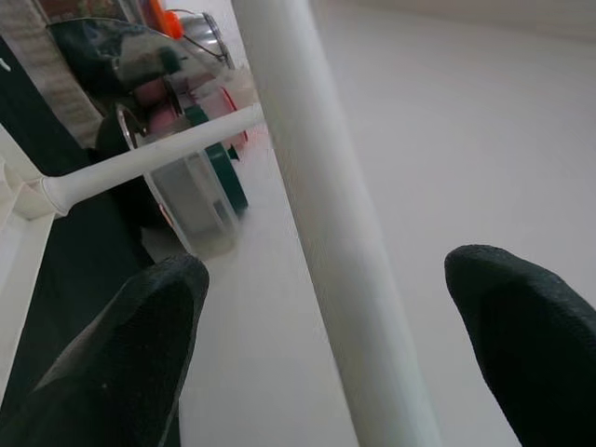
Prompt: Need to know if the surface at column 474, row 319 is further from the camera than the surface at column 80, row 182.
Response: nope

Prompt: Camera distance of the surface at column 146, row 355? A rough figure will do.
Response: about 3 inches

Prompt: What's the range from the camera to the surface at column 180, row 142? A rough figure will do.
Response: about 21 inches

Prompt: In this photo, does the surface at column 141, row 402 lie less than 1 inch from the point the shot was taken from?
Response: nope

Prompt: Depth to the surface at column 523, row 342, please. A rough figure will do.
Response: about 3 inches

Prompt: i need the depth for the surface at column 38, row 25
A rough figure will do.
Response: about 35 inches

